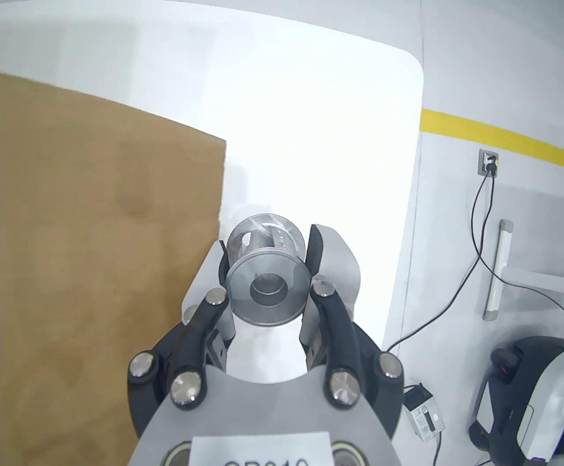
Operator: What's the camera depth reading for the small metal spool at (266, 283)? Give it in centimeters. Just the number.
Robot: 10.4
Operator: What's the camera depth reading for the spot at (220, 358)? Give it in centimeters. Just the number.
Robot: 8.2
Operator: What's the camera depth reading for the spot at (261, 77)? Give it in centimeters. Just the number.
Robot: 22.7
Operator: What's the camera depth reading for the spot at (162, 373)? Give it in centimeters. Just the number.
Robot: 7.0
Operator: What's the camera depth reading for the spot at (376, 15)? Give it in centimeters. Just the number.
Robot: 81.3
Operator: What's the camera depth reading for the spot at (225, 114)? Give it in centimeters. Just the number.
Robot: 22.5
